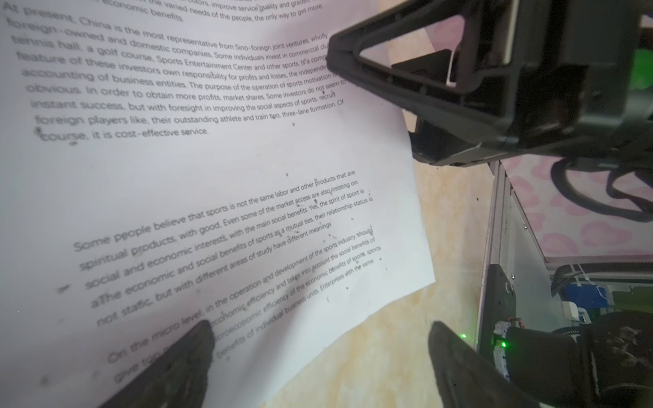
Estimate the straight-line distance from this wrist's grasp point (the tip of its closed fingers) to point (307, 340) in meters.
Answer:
0.037

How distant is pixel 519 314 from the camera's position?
1.112 ft

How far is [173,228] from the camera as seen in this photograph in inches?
3.77

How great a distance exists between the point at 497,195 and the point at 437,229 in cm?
23.4

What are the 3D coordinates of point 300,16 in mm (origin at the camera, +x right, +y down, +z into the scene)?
(-12, -121, 157)

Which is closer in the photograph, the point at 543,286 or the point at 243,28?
the point at 243,28

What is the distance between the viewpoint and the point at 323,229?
0.142 meters

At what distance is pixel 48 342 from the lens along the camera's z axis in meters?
0.071

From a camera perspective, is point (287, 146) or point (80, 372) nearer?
point (80, 372)

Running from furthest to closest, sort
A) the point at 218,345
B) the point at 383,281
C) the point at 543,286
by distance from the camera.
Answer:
the point at 543,286 > the point at 383,281 > the point at 218,345

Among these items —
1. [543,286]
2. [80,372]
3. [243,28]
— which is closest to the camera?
[80,372]

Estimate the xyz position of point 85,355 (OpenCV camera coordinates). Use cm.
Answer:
(-7.7, 4.7, 7.5)

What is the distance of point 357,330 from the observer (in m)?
0.148

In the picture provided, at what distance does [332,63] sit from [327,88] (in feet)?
0.147

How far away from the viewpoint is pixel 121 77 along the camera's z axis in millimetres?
93

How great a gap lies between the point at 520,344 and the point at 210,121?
13.22 inches

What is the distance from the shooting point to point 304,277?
130 mm

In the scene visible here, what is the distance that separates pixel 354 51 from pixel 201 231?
10.5 centimetres

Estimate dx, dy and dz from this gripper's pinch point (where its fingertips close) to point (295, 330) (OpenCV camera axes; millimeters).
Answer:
(-11, 13, 28)

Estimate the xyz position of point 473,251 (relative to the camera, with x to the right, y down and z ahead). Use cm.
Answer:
(19.4, 5.5, 28.4)

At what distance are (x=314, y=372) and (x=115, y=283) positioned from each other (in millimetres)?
102

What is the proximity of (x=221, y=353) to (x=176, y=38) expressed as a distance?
137mm

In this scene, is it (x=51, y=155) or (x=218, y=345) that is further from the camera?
(x=218, y=345)

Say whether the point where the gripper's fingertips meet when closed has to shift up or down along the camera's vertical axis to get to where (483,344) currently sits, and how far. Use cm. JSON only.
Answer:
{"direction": "down", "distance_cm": 9.2}

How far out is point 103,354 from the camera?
7.8cm

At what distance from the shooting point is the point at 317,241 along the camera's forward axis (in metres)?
0.138

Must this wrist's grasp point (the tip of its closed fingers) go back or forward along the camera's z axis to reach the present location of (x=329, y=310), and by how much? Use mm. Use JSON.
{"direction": "forward", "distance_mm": 42}
